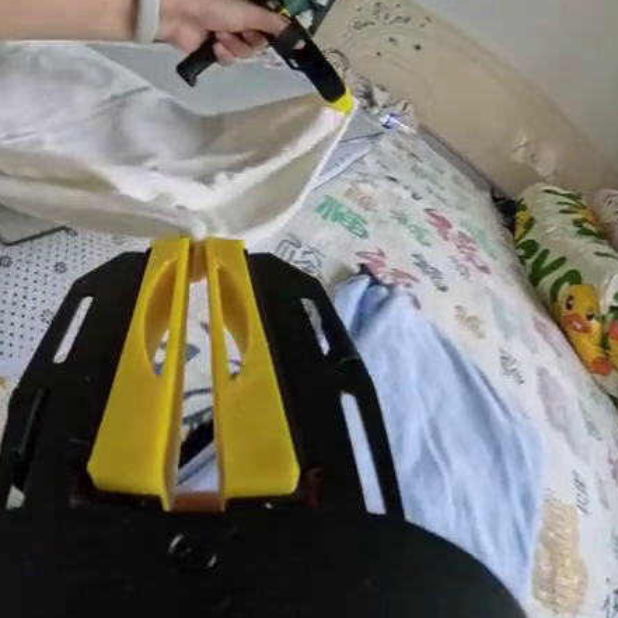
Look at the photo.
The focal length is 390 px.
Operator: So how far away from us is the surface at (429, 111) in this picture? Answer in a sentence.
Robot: The surface at (429, 111) sits about 202.3 centimetres away.
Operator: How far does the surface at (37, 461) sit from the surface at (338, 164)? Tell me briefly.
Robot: 80.3 centimetres or so.
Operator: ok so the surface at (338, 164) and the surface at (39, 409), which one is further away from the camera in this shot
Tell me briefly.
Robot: The surface at (338, 164), by depth.
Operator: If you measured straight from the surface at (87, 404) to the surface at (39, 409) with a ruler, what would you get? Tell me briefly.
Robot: About 1.0 centimetres apart.
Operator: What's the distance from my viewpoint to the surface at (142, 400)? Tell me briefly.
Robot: 6.9 centimetres.
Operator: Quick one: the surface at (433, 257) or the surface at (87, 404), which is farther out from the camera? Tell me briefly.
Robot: Farther: the surface at (433, 257)
